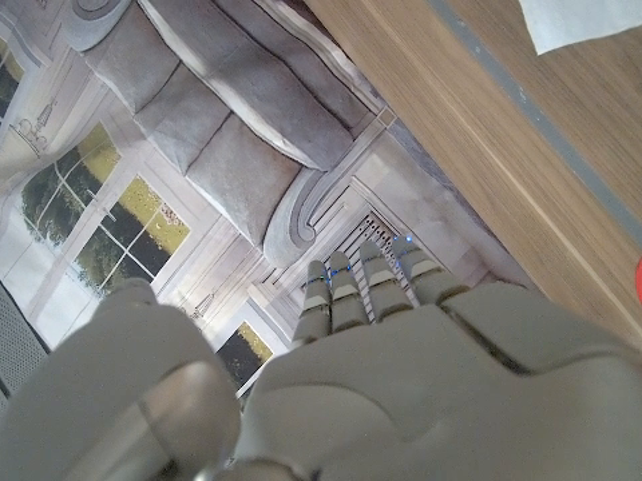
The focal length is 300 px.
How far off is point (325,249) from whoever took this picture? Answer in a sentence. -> The distance from the camera to point (325,249) is 54.4 cm.
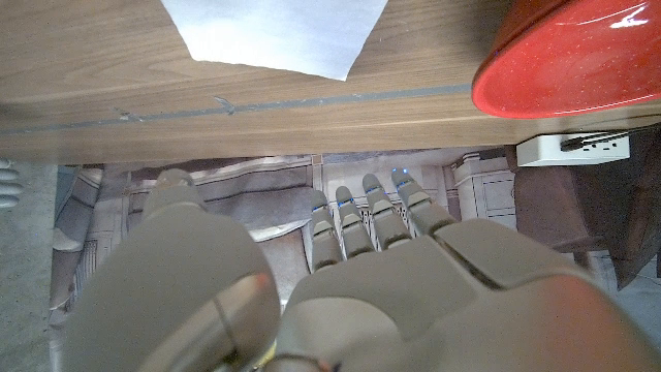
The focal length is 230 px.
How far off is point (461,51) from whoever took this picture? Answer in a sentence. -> The distance from the camera to point (461,51) is 21.2 cm.
